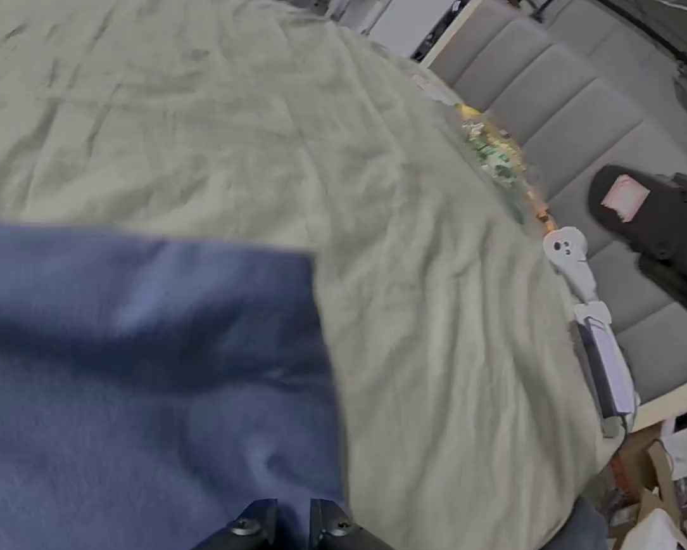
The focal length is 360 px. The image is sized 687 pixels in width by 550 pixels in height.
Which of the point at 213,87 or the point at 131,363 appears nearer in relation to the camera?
the point at 131,363

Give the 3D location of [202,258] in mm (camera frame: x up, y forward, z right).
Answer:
(10, 163, -66)

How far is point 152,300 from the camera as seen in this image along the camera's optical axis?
13.4 cm

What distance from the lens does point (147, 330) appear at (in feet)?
0.416

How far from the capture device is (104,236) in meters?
0.143

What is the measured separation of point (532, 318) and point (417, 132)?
1.014 feet

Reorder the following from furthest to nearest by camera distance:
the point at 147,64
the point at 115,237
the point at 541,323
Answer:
1. the point at 541,323
2. the point at 147,64
3. the point at 115,237

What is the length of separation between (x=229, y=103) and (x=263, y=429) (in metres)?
0.275

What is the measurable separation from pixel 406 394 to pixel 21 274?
0.206 meters

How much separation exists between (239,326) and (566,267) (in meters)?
0.578

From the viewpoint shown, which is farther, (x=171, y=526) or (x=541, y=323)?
(x=541, y=323)

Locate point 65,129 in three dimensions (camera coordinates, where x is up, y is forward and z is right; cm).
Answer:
(10.5, 17.7, -17.1)

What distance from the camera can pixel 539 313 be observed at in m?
0.399

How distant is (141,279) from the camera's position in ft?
0.456

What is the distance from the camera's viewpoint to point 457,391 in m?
0.229

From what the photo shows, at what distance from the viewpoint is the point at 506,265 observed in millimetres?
412

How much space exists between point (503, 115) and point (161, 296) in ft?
3.194

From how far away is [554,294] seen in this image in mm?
475

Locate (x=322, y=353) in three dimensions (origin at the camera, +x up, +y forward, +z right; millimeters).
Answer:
(-40, 180, -10)

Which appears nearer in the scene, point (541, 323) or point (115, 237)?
point (115, 237)

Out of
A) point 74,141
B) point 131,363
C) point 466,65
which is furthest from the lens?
point 466,65

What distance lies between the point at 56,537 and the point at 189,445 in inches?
2.41

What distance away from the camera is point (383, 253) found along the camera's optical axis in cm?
27.3
